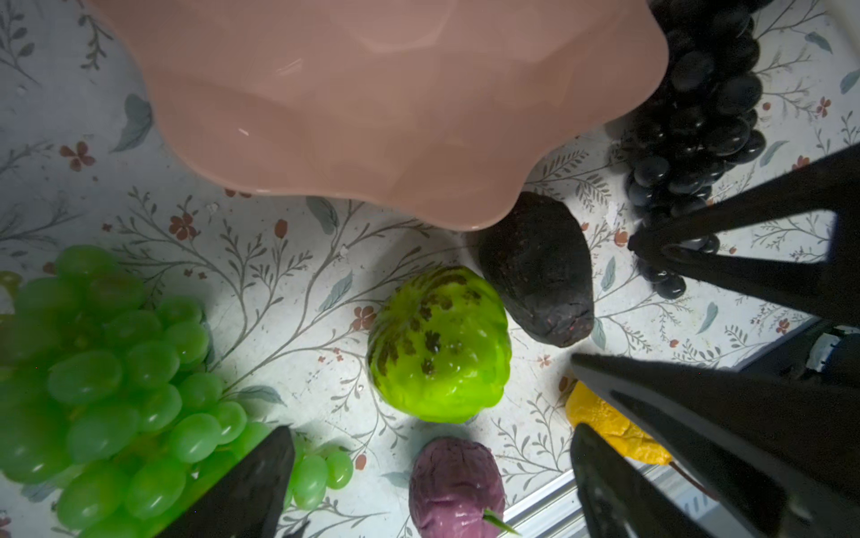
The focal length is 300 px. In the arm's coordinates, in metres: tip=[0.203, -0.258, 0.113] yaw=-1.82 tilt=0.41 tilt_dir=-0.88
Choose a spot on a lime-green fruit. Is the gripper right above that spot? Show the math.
Lime-green fruit: at (440, 344)
Spot straight below the gripper: (409, 385)
Error right in the image ≈ 0.013 m
Error up in the image ≈ 0.017 m
Image right, in the arm's axes = (cos(yaw), sin(yaw)) = (cos(-1.82), sin(-1.82)) = (-0.247, -0.969)
Image up, in the arm's axes = (-sin(yaw), cos(yaw)) = (0.969, -0.247)
Move = error right × image right + error up × image up = 0.013 × (-0.247, -0.969) + 0.017 × (0.969, -0.247) = (0.013, -0.017) m
Goal = tip + move = (0.203, -0.258) + (0.013, -0.017) = (0.216, -0.275) m
Distance to move = √(0.013² + (-0.017)²) = 0.021 m
Lined up (within 0.02 m)? 0.021 ≥ 0.02, so no
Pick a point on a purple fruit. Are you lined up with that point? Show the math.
Purple fruit: at (457, 490)
Spot straight below the gripper: (409, 385)
Error right in the image ≈ 0.031 m
Error up in the image ≈ -0.072 m
Image right, in the arm's axes = (cos(yaw), sin(yaw)) = (cos(-1.82), sin(-1.82)) = (-0.247, -0.969)
Image up, in the arm's axes = (-sin(yaw), cos(yaw)) = (0.969, -0.247)
Move = error right × image right + error up × image up = 0.031 × (-0.247, -0.969) + (-0.072) × (0.969, -0.247) = (-0.077, -0.012) m
Goal = tip + move = (0.203, -0.258) + (-0.077, -0.012) = (0.126, -0.270) m
Distance to move = √((-0.077)² + (-0.012)²) = 0.078 m
Lined up (within 0.02 m)? 0.078 ≥ 0.02, so no
